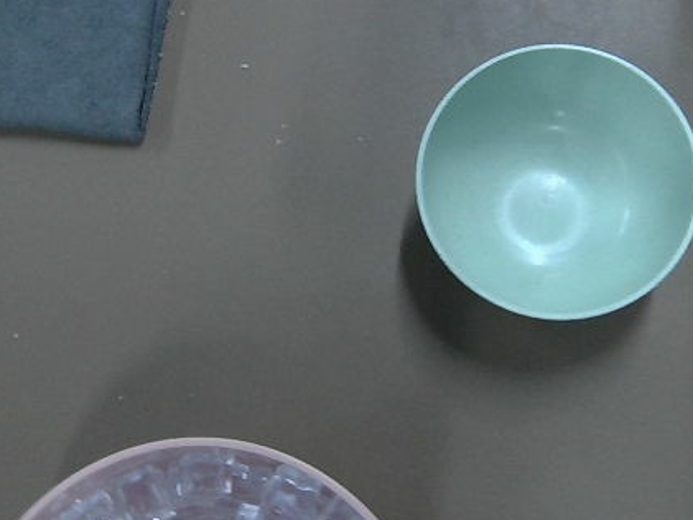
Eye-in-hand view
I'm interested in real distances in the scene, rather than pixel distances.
- How far apart, point to point, are the spot at pixel (68, 153) and the spot at pixel (246, 214)?
- about 11.1 centimeters
- Which object has the greater depth, the spot at pixel (68, 153) or the spot at pixel (172, 464)?
- the spot at pixel (68, 153)
- Determine the distance from the spot at pixel (353, 305) to the spot at pixel (209, 66).
- about 16.3 centimeters
- Please tell me the depth of the spot at pixel (517, 120) as seen from the camera.
- about 39.5 centimeters
- What is the distance between the camera and the spot at pixel (290, 224)?
- about 42.6 centimeters
- The spot at pixel (290, 224) to the spot at pixel (172, 464), how far?
- about 15.0 centimeters
- What is the depth value of the spot at pixel (246, 214)?
- about 43.1 centimeters
- depth from camera for the spot at pixel (353, 305)
- about 41.3 centimeters
